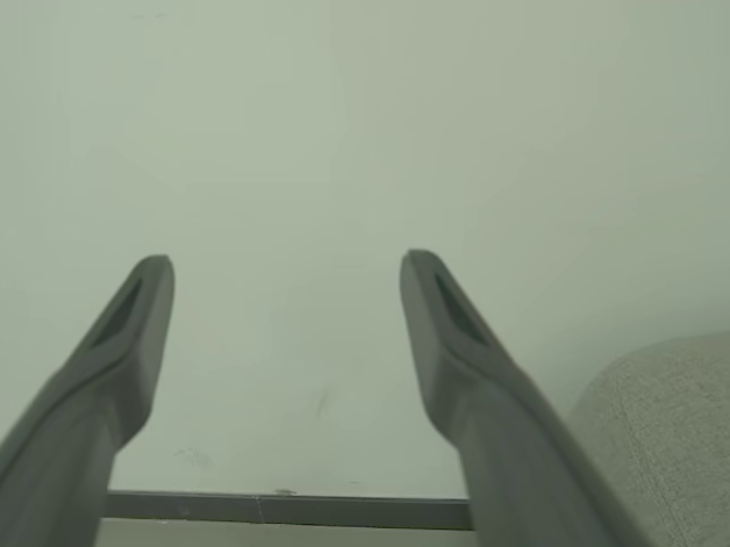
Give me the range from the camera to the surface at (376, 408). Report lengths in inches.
24.4 in
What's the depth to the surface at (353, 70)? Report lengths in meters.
0.448 m
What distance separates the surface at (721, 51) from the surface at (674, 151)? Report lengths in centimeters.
7.3 cm
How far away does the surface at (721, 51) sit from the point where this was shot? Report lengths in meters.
0.434 m
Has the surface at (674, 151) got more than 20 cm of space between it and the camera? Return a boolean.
True
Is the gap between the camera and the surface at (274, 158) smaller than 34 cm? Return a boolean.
False
